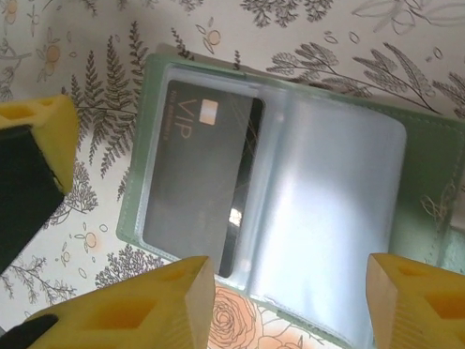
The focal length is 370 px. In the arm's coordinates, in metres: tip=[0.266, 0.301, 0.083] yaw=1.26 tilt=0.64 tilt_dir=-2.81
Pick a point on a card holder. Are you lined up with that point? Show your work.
Card holder: at (433, 179)
Spot straight below the gripper: (350, 226)
Error right in the picture ~ 0.032 m
Error up in the picture ~ 0.019 m
Picture right, in the arm's axes = (cos(yaw), sin(yaw)) = (cos(1.26), sin(1.26)) = (0.306, 0.952)
Picture up, in the arm's axes = (-sin(yaw), cos(yaw)) = (-0.952, 0.306)
Move = error right * picture right + error up * picture up = 0.032 * (0.306, 0.952) + 0.019 * (-0.952, 0.306) = (-0.008, 0.036) m
New position = tip + move = (0.266, 0.301) + (-0.008, 0.036) = (0.258, 0.337) m
Distance to move = sqrt((-0.008)**2 + 0.036**2) = 0.037 m
Lined up (within 0.02 m)? 0.037 >= 0.02, so no
